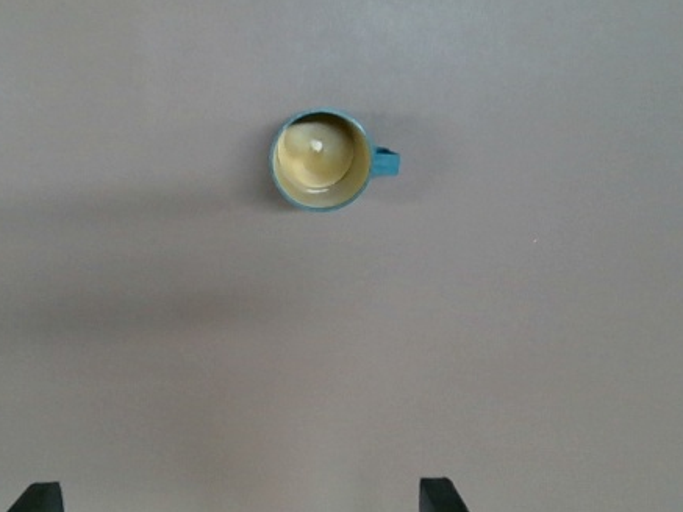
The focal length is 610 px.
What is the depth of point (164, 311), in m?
0.62
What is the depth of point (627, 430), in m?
0.65
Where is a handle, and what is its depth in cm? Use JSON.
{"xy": [388, 160], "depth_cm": 51.2}
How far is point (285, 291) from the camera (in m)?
0.61
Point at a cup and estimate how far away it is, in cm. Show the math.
Position in the image: (325, 158)
Edge pixels: (277, 187), (364, 132)
Apparent size = √((364 - 277)² + (187 - 132)²) = 103 px
True size ≈ 9.3 cm
Distance from the camera = focal length × true size / apparent size = 610 × 9.3 / 103 = 55.1 cm
